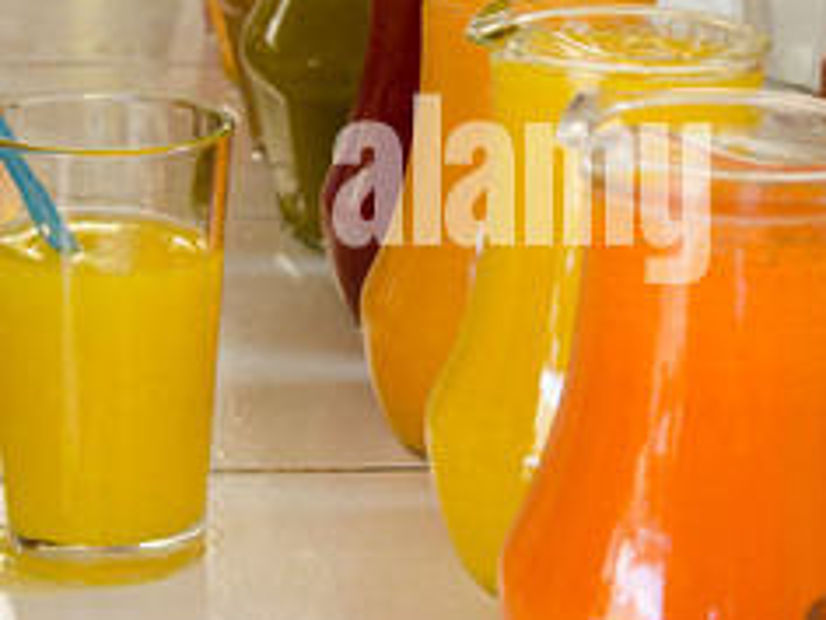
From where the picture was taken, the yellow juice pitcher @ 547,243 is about 117.2cm away.
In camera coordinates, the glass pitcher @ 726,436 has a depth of 104.8cm.
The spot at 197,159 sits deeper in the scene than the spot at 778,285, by 20.2cm.
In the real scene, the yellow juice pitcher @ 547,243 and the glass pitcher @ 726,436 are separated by 14.6cm, point to point.
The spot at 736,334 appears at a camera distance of 104.3cm.
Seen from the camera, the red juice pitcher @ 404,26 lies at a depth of 139.8cm.
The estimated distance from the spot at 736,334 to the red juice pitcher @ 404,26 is 38.8cm.
